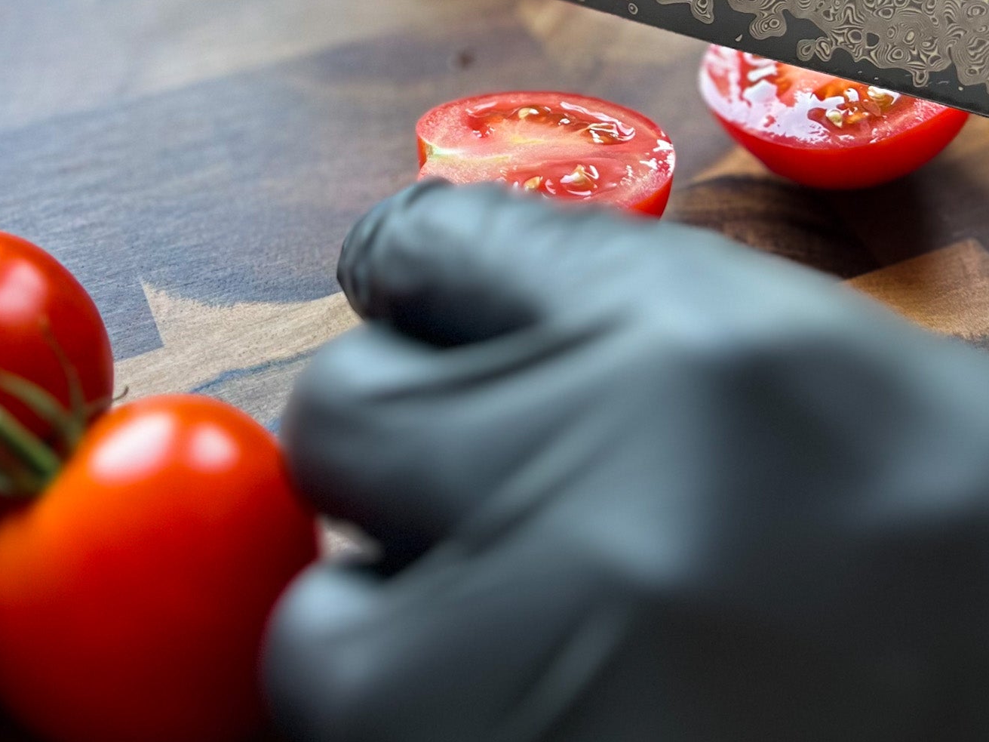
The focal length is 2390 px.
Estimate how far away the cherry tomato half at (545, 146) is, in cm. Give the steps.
Opposite edges: (417, 123), (674, 164)
Physical size ≈ 4.3 cm
Size in the image = √((674 − 417)² + (164 − 123)²) = 260 px
Depth = focal length × physical size ÷ size in the image = 2390 × 4.3 ÷ 260 = 39.5 cm
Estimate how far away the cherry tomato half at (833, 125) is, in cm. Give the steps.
Opposite edges: (698, 73), (953, 139)
Physical size ≈ 4.4 cm
Size in the image = √((953 − 698)² + (139 − 73)²) = 263 px
Depth = focal length × physical size ÷ size in the image = 2390 × 4.4 ÷ 263 = 40.0 cm
